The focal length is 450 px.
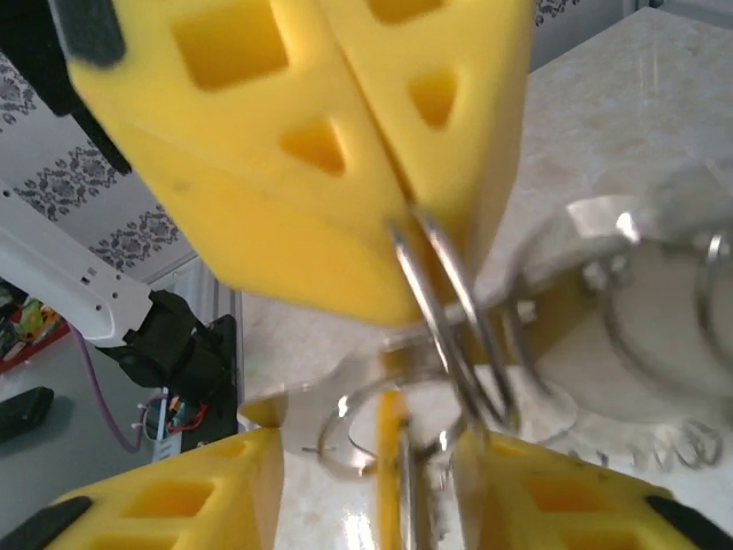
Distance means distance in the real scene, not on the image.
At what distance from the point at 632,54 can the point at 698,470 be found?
0.54 meters

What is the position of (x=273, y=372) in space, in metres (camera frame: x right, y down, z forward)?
(-0.108, 0.108, 0.522)

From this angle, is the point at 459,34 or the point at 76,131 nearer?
the point at 459,34

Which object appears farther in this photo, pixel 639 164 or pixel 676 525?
pixel 639 164

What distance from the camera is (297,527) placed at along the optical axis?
1.285 ft

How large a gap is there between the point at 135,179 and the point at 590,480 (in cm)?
75.9

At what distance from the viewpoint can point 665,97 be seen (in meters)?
0.51

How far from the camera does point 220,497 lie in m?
0.06

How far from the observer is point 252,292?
6.1cm

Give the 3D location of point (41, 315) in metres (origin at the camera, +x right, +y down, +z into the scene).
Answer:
(-0.640, 0.071, 0.877)

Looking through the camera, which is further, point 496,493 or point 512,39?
point 496,493

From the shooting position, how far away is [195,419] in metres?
0.52

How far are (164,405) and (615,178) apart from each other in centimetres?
58.8

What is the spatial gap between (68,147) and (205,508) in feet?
2.44

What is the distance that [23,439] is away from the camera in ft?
2.20

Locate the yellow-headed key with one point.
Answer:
(393, 458)

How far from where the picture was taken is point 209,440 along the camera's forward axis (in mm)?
490

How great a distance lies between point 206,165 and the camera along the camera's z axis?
41 mm
